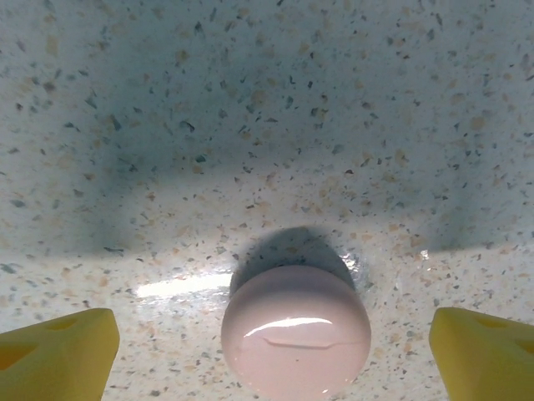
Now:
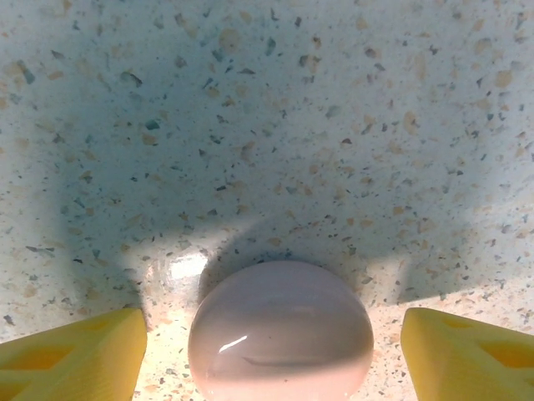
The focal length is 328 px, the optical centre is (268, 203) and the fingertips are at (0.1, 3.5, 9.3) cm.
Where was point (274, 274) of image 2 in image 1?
[290, 275]
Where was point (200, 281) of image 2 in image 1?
[232, 280]
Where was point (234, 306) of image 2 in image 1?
[258, 299]
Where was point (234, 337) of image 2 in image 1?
[256, 324]
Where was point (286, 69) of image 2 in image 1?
[301, 118]
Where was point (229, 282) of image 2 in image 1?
[255, 280]
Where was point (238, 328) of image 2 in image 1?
[260, 316]
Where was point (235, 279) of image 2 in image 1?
[260, 278]
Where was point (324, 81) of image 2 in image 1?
[331, 126]
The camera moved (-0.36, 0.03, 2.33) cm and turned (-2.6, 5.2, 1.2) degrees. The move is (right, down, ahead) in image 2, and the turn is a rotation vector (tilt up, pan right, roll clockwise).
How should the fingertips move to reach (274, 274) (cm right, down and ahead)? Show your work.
Match in image 1: (290, 275)
Lens distortion: small
Corrected for the turn = (290, 275) rotated by (2.6, -5.2, -1.2) degrees = (261, 259)
Shift in y = 259 - 274 = -15 px
Pixels from centre = 259 - 203 = 56 px
Depth = (focal length * move down - pixels from centre * move ahead) / shift = (328 * 0.03 - 56 * 2.33) / (-15) = (9.84 - 130.48) / (-15) = -120.64 / (-15) = 8.0 cm
Right of the camera = (x - centre x) * depth / focal length = (274 - 268) * 8.0 / 328 = 0.1 cm
Down from the camera = (y - centre y) * depth / focal length = (274 - 203) * 8.0 / 328 = 1.7 cm
From the fingertips = (right, down, depth) - fingertips = (0.1, 1.7, 8.0) - (0.1, 3.5, 9.3) = (0.0, -1.8, -1.3) cm
Between the fingers? no
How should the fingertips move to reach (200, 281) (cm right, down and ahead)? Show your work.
Match in image 1: (232, 280)
Lens distortion: small, but there's too little parallax to triangulate reliably
Estimated depth ~ 9.2 cm
Right of the camera = (x - centre x) * depth / focal length = (200 - 268) * 9.2 / 328 = -1.9 cm
Down from the camera = (y - centre y) * depth / focal length = (281 - 203) * 9.2 / 328 = 2.2 cm
From the fingertips = (right, down, depth) - fingertips = (-1.9, 2.2, 9.2) - (0.1, 3.5, 9.3) = (-2.0, -1.3, -0.1) cm
Between the fingers? maybe
